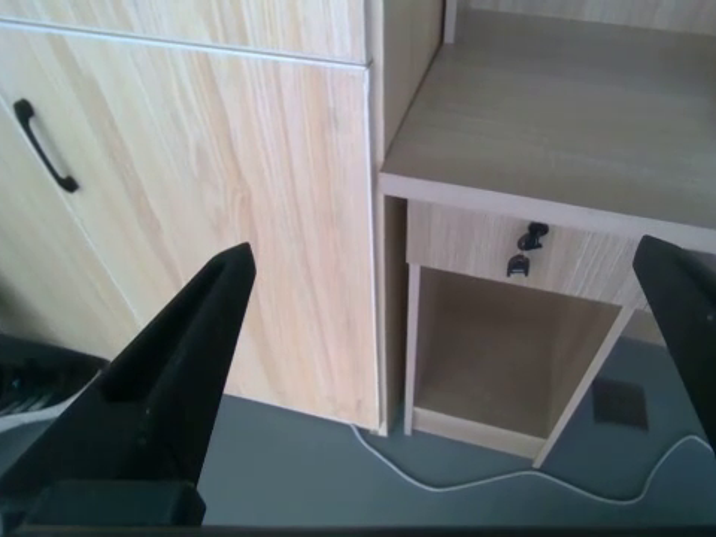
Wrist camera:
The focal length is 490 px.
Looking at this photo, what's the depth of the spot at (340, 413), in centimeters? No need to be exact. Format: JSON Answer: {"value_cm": 96}
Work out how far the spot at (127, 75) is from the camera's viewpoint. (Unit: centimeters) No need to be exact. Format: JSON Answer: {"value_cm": 53}
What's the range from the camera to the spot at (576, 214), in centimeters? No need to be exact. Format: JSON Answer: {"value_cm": 48}
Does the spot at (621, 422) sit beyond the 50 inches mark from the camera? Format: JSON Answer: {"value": false}
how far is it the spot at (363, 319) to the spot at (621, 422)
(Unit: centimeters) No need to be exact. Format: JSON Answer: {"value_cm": 70}
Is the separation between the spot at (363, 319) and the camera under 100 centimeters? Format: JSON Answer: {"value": true}
